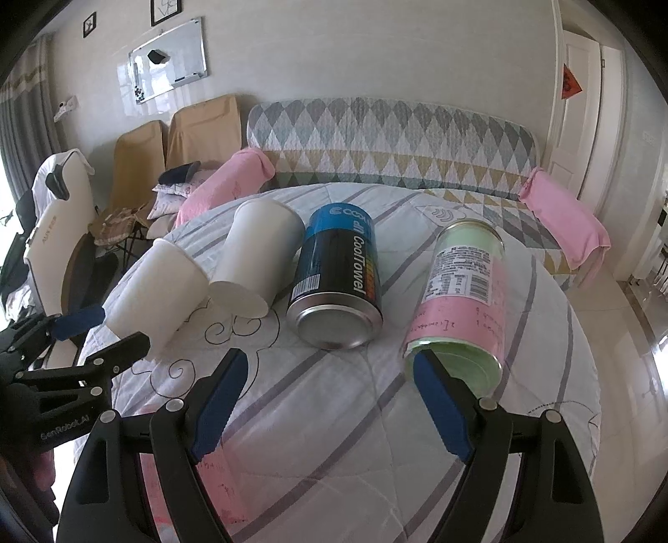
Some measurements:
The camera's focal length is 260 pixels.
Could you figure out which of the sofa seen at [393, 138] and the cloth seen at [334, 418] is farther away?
sofa
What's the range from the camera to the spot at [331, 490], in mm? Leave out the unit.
114
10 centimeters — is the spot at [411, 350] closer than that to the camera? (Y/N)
N
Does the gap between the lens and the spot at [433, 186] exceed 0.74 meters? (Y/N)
Y
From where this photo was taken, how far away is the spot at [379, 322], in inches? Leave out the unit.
6.4
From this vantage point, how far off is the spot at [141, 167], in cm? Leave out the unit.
122.2
